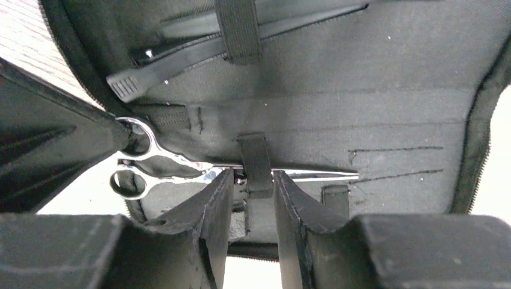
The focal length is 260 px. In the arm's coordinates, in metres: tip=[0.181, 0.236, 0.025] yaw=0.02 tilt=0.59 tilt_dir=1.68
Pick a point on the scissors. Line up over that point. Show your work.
Scissors: at (208, 170)
Spot straight below the gripper: (252, 170)
Gap right in the picture ≈ -0.027 m
Gap up in the picture ≈ 0.000 m
Picture right, in the arm's axes = (cos(yaw), sin(yaw)) = (cos(0.02), sin(0.02)) = (1.000, 0.020)
Picture up, in the arm's axes = (-sin(yaw), cos(yaw)) = (-0.020, 1.000)
Move = gap right × picture right + gap up × picture up = -0.027 × (1.000, 0.020) + 0.000 × (-0.020, 1.000) = (-0.027, -0.001) m
New position = tip + move = (0.181, 0.236) + (-0.027, -0.001) = (0.154, 0.235) m
Distance to move = √((-0.027)² + (-0.001)²) = 0.027 m
Lined up to begin with (within 0.02 m)? 0.027 ≥ 0.02, so no
